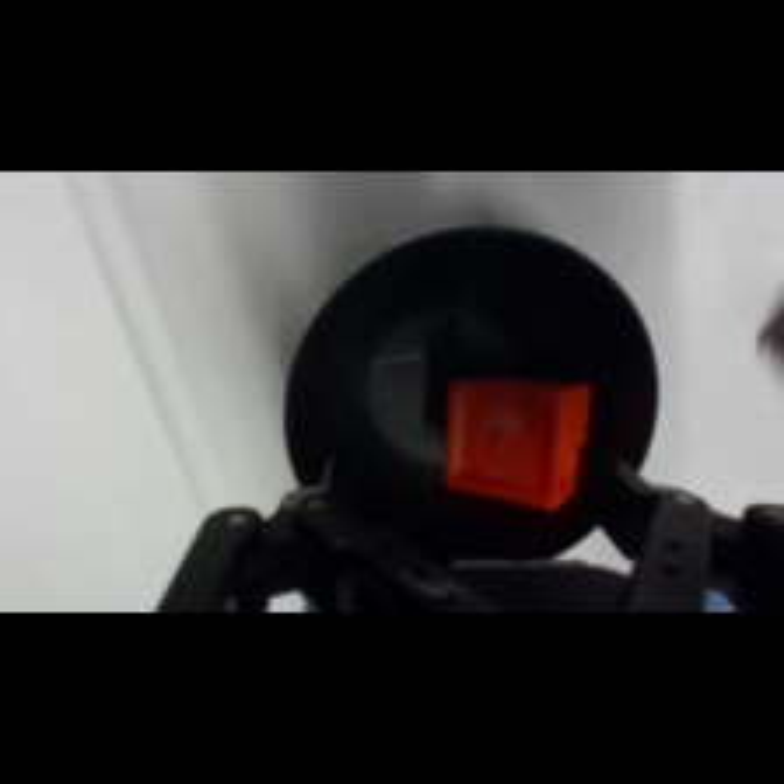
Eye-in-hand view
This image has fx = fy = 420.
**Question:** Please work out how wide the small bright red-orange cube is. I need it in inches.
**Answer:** 2.4

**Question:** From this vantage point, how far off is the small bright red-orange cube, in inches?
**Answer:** 7.7

